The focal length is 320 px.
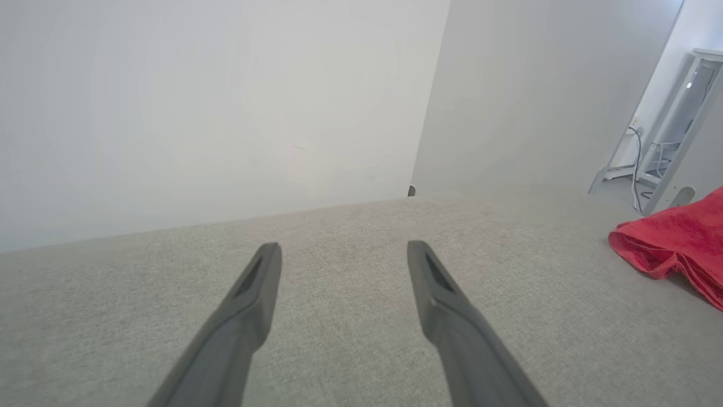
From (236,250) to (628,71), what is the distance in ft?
3.956

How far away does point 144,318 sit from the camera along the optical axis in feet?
0.631

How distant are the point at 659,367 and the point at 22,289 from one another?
441 millimetres

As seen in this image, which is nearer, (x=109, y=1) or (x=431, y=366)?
(x=431, y=366)

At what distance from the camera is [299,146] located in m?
0.523

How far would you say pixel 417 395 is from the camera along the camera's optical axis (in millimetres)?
171

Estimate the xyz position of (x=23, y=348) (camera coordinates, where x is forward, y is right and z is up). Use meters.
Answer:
(0.164, -0.190, -0.083)

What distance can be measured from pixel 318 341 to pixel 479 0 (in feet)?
2.169

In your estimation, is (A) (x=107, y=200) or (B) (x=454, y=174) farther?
(B) (x=454, y=174)

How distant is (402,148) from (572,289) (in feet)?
1.380

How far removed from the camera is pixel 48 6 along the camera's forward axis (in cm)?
29.9

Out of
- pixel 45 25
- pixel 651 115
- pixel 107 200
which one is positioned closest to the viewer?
pixel 45 25

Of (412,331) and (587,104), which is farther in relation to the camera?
(587,104)

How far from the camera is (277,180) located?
1.726ft

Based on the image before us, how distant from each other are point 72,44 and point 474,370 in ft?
1.576

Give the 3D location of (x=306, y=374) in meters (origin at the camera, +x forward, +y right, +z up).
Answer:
(0.173, -0.030, -0.093)

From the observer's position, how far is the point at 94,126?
368mm

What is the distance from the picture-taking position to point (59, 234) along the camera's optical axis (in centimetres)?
39.3

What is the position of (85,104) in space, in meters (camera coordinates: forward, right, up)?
(0.354, -0.329, 0.118)

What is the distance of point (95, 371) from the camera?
0.158 m

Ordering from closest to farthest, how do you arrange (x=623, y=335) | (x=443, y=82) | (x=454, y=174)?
1. (x=623, y=335)
2. (x=443, y=82)
3. (x=454, y=174)

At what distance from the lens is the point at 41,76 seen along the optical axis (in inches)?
12.66

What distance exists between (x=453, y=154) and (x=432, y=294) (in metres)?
0.707
